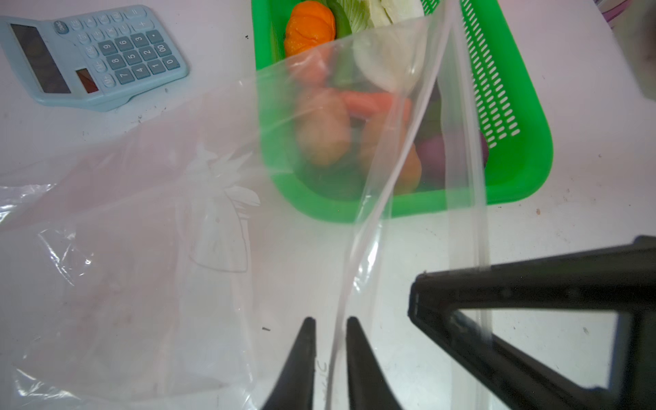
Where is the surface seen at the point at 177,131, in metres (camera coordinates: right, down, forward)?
(-0.182, -0.078, 0.273)

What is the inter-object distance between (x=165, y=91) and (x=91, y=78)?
0.066 meters

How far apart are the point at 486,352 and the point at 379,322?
18.3 cm

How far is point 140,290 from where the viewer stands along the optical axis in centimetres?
22.5

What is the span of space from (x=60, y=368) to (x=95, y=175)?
0.171 m

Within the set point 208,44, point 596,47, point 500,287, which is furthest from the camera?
point 596,47

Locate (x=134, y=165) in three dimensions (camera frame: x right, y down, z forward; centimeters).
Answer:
(-22.0, -3.7, 25.7)

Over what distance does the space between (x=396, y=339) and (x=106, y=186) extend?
34.7cm

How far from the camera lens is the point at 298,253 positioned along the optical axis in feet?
0.830

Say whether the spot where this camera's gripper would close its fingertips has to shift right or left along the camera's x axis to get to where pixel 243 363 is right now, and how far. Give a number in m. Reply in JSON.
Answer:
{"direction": "left", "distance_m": 0.082}

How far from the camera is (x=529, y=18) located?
1.371ft

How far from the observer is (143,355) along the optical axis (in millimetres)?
211

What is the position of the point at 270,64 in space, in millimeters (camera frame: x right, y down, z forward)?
(-53, -114, 204)

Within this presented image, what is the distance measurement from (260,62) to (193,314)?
23.1 cm

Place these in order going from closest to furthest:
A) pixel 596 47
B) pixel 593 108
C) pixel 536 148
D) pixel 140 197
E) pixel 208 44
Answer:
pixel 536 148
pixel 140 197
pixel 208 44
pixel 593 108
pixel 596 47

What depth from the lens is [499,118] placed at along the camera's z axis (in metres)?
0.248

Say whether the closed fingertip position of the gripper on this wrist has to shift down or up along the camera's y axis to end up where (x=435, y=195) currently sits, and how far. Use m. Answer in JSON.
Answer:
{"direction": "up", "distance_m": 0.056}

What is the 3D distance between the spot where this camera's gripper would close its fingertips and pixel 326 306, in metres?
0.157

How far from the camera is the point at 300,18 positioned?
0.244 meters

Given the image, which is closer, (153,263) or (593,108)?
(153,263)

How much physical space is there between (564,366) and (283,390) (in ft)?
1.171

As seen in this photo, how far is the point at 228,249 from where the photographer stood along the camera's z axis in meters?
0.245

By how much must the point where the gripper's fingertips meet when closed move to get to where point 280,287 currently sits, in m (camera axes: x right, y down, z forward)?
(-0.051, 0.033, 0.147)

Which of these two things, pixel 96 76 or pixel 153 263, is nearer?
pixel 153 263

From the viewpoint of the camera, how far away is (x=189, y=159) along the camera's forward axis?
26.6 cm

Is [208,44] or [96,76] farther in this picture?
[208,44]

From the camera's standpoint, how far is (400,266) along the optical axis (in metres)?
0.263
